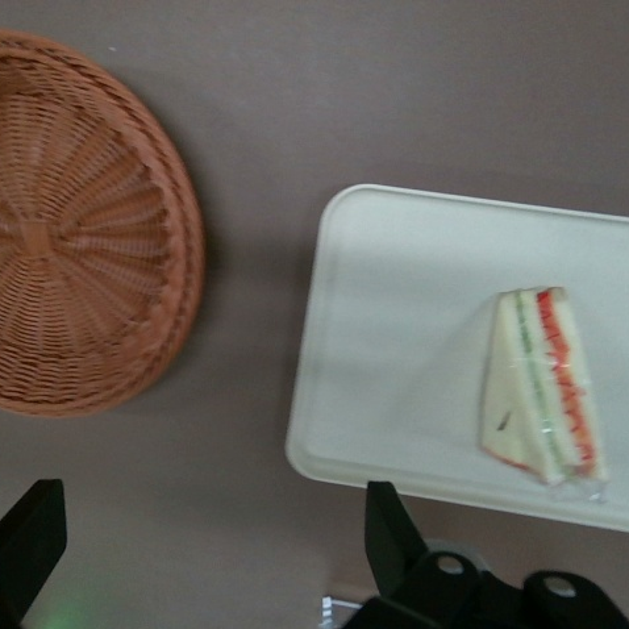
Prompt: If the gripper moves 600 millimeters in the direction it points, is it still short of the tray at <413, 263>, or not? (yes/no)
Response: no

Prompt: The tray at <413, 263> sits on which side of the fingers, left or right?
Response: right

